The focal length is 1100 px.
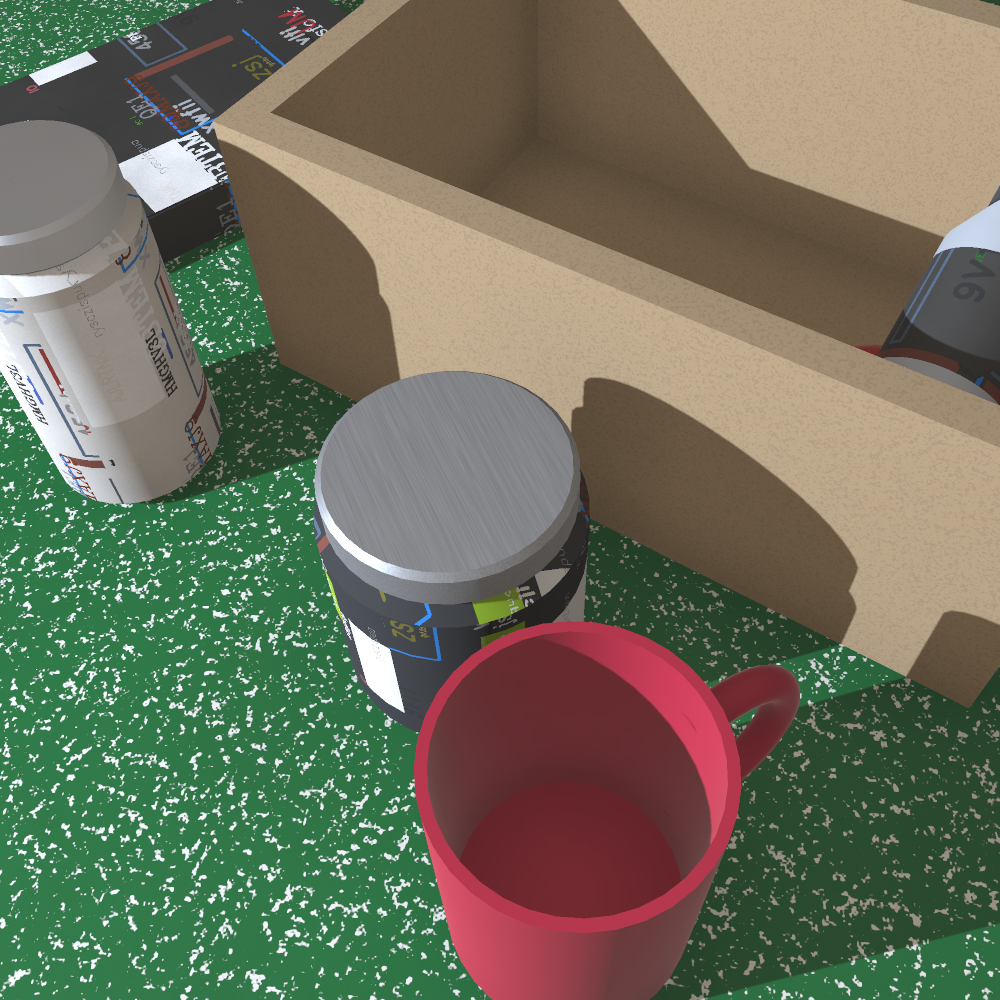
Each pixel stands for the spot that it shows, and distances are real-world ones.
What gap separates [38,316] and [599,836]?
0.781 feet

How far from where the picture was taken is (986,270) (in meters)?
0.33

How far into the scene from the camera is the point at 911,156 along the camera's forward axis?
17.57 inches

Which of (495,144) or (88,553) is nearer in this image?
(88,553)

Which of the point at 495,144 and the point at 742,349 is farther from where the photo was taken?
the point at 495,144

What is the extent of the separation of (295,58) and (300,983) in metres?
0.31

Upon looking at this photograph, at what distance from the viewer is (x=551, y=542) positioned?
0.30m

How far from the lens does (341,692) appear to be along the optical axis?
0.38 m

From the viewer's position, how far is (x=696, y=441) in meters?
0.35

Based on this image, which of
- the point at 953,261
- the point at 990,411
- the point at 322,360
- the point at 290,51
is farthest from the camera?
the point at 290,51

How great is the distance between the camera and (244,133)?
370 millimetres

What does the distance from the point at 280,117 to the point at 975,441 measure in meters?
0.24

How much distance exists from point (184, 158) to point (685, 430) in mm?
297

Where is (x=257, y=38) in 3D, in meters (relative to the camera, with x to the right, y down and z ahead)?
(-0.126, -0.239, 0.571)

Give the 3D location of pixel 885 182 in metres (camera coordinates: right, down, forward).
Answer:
(0.162, -0.133, 0.461)

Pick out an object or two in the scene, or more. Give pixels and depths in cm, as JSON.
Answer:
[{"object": "jar", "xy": [447, 528], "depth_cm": 29.6}]

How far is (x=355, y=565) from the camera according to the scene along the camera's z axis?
298 mm

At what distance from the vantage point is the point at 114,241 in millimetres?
345
